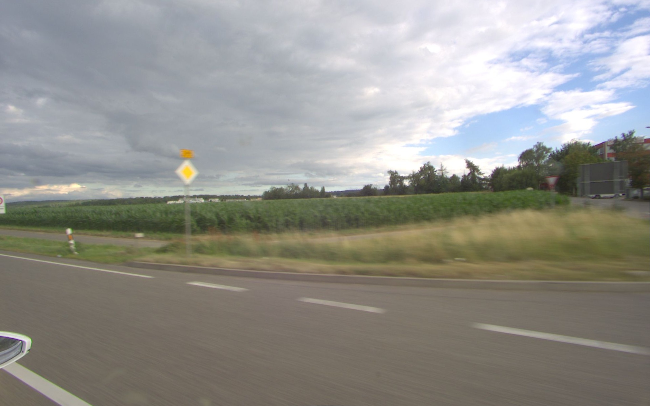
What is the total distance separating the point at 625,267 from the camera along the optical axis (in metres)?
7.47

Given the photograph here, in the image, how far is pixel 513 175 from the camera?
7538cm

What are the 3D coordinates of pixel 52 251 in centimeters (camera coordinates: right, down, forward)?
(-1098, 165, 1339)

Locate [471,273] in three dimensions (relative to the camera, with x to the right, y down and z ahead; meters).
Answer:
(3.05, 1.29, 6.95)

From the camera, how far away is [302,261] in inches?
349

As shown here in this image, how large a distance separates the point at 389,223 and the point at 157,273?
750 inches

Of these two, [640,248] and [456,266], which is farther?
[640,248]

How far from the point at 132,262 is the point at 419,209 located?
22.2m

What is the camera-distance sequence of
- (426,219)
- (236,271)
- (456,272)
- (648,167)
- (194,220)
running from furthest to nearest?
(648,167) > (426,219) > (194,220) > (236,271) > (456,272)

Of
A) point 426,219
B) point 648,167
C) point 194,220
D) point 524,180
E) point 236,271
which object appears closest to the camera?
point 236,271

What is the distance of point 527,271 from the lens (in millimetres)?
7142

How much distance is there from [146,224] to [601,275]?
85.9 feet

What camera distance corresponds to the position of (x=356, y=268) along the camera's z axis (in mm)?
7522

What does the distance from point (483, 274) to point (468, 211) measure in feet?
72.5

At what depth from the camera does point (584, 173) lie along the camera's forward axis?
21.7m

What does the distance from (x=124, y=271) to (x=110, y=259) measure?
246cm

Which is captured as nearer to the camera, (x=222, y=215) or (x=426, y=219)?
(x=222, y=215)

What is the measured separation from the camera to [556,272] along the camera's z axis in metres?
6.93

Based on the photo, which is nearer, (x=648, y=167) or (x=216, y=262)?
(x=216, y=262)

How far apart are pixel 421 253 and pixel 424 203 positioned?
18.4 m

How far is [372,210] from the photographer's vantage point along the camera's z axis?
25.2 meters

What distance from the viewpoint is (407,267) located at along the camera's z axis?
7658mm

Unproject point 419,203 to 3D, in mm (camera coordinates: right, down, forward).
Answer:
(8490, -499, 29926)
